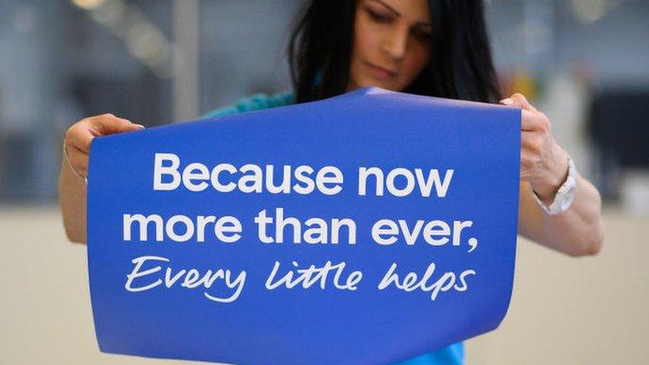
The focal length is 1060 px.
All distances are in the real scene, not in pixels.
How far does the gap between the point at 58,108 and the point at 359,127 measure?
369 cm

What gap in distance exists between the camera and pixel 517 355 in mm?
4681

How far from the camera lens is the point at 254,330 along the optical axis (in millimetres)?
1301

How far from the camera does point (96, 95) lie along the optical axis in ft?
15.6

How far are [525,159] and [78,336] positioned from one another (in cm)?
368

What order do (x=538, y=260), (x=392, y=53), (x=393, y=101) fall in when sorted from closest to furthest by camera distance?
(x=393, y=101) < (x=392, y=53) < (x=538, y=260)

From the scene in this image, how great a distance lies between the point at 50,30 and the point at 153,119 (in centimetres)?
61

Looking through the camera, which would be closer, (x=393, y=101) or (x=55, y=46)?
(x=393, y=101)

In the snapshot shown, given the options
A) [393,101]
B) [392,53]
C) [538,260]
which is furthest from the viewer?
[538,260]

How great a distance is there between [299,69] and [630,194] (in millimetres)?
3317

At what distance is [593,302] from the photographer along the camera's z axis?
465 centimetres

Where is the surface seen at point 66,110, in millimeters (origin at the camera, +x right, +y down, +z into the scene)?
(-1156, -322, 4750)

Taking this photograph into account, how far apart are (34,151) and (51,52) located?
45cm

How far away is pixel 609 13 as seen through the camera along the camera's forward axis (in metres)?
4.79

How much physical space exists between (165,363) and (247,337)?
3.42m

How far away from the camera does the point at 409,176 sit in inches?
50.1

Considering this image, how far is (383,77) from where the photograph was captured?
1609 millimetres

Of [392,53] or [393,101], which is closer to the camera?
[393,101]

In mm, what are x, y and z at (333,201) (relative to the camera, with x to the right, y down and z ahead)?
(11, 23, 1277)

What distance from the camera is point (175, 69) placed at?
469cm

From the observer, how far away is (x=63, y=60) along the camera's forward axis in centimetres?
474

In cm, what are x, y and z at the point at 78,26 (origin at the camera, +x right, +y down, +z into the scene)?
(-110, -70, 473)

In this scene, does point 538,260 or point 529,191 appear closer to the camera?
point 529,191
